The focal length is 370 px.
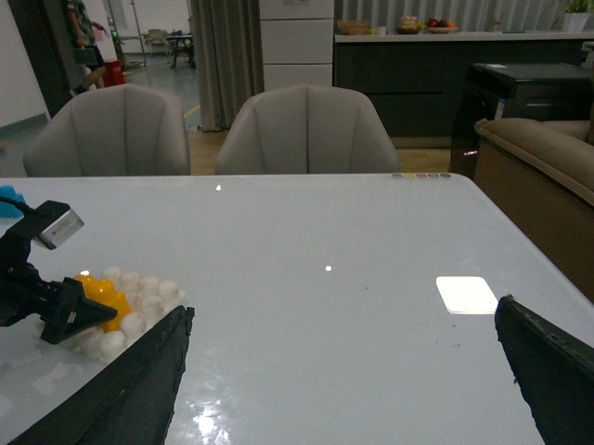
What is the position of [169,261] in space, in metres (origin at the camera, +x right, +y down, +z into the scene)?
(-0.201, 0.055, 0.579)

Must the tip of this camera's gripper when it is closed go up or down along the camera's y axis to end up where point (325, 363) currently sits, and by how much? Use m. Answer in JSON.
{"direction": "down", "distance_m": 0.129}

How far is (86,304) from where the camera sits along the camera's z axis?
37.5 cm

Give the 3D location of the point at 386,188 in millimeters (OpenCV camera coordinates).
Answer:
(197, -85, 818)

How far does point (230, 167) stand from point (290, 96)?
0.809 ft

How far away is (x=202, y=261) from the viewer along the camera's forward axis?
1.901 ft

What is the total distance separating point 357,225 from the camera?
2.223 feet

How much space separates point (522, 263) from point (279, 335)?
0.40 meters

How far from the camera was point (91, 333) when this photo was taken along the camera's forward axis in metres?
0.41

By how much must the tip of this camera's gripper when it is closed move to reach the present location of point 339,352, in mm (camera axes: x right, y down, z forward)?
(40, 121, 321)

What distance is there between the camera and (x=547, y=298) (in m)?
0.50

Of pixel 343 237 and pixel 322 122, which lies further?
pixel 322 122

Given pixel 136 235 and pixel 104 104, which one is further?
pixel 104 104

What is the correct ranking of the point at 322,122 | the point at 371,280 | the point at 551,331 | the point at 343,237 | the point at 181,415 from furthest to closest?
the point at 322,122, the point at 343,237, the point at 371,280, the point at 181,415, the point at 551,331

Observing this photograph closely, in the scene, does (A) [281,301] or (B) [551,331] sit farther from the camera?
(A) [281,301]

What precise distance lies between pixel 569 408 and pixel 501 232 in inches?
25.79

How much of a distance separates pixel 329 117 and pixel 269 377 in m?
0.74

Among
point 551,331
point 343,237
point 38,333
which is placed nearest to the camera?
point 551,331

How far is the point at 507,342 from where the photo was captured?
9.4 cm

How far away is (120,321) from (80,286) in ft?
0.21

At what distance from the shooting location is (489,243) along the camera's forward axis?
0.62m

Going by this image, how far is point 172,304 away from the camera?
0.46 meters

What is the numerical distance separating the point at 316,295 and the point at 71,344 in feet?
0.98

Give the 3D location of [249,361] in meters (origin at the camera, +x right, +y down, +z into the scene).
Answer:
(-0.054, 0.149, 0.410)

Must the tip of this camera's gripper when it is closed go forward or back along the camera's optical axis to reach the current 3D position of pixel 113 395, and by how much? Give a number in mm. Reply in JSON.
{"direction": "back", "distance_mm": 32}

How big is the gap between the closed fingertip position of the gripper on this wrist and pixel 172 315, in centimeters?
4.0

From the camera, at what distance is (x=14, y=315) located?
13.81 inches
